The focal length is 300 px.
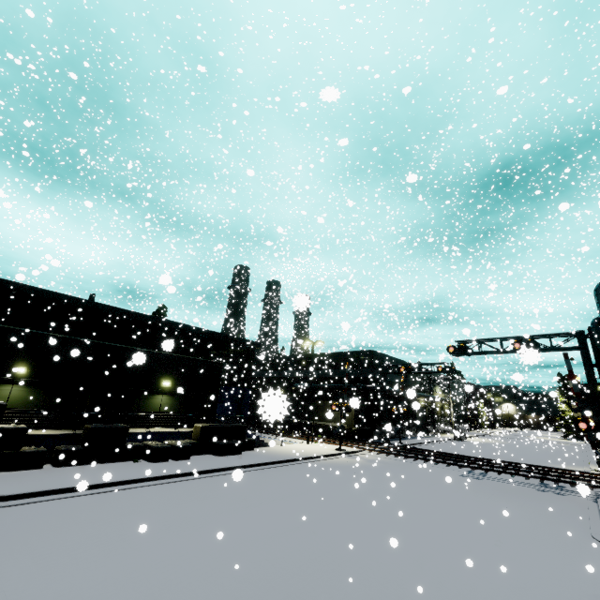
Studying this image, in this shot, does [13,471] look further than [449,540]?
Yes

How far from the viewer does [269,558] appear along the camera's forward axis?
7898 mm

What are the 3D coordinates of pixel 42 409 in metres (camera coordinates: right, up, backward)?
(-14.02, -5.95, -16.34)

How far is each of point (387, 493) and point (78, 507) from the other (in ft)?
42.5

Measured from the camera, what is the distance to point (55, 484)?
39.0 feet

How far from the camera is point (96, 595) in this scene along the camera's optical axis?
19.7ft

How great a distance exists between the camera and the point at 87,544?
799cm

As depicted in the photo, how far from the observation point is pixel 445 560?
8.45 m

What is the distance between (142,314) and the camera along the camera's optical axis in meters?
28.0

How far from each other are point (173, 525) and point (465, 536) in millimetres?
9673

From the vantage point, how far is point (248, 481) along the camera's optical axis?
50.0 ft

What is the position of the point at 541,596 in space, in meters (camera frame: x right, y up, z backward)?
(5.65, -6.94, -7.02)

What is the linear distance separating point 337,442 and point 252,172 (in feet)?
104

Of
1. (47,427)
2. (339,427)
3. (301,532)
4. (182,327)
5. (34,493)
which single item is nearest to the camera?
(301,532)

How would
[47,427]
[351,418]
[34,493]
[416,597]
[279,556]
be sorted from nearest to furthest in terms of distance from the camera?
1. [416,597]
2. [279,556]
3. [34,493]
4. [47,427]
5. [351,418]

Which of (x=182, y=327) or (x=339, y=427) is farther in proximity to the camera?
(x=182, y=327)

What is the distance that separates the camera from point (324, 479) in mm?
16688

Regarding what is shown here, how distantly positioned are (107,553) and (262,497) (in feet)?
21.4

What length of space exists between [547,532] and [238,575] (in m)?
11.6

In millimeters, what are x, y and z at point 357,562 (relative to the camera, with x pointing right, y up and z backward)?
(1544, -7015, -8031)

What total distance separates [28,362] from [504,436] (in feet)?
265

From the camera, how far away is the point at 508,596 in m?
6.93

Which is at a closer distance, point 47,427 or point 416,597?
point 416,597
